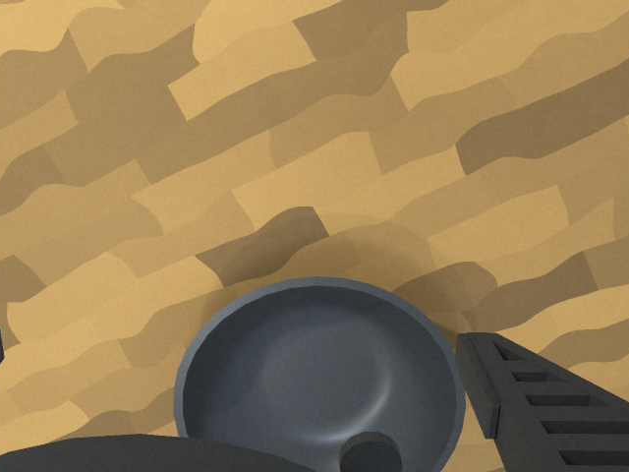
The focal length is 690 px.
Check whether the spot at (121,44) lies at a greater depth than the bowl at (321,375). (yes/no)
No
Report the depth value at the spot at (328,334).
0.236 m
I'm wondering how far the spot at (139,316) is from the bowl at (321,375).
0.067 m
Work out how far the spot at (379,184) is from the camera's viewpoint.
0.222 m
